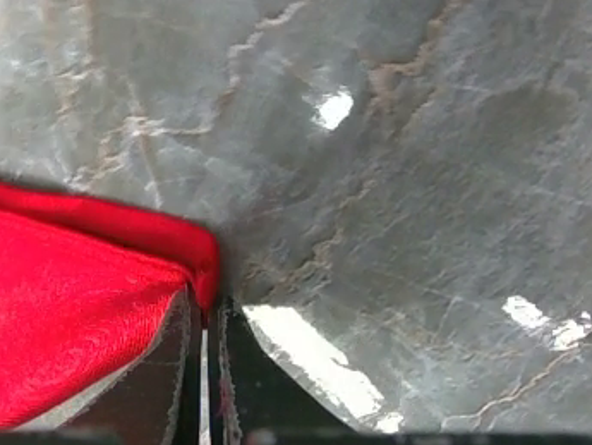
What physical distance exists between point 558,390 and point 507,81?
0.203 feet

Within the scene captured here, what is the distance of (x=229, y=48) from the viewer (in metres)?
0.124

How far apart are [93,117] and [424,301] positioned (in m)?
0.079

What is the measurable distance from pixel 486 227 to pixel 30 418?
0.516ft

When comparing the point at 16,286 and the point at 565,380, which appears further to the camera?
the point at 16,286

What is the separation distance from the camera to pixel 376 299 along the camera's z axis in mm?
139

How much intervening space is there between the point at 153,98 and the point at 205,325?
0.176ft

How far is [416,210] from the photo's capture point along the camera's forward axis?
0.126m

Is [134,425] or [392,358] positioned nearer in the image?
[134,425]

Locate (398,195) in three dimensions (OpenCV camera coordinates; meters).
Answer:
(0.019, -0.005, 0.126)

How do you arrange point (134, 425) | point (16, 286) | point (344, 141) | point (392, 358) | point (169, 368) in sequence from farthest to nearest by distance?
point (16, 286) > point (392, 358) > point (344, 141) > point (169, 368) > point (134, 425)

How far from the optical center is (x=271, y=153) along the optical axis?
0.131 m

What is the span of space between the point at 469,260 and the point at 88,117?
8.4 centimetres

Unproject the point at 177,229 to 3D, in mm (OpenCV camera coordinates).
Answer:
(-27, 2, 148)

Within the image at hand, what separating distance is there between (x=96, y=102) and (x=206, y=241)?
38 mm

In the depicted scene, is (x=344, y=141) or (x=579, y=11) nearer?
(x=579, y=11)

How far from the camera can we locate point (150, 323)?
16.3 cm

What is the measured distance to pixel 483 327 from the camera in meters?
0.133

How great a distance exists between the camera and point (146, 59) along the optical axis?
5.14 inches

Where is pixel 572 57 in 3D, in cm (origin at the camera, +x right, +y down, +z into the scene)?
(4.1, -2.5, 10.5)

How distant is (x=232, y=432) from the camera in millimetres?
76

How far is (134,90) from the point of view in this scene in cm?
13.5

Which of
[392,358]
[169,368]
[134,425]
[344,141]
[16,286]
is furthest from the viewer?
[16,286]
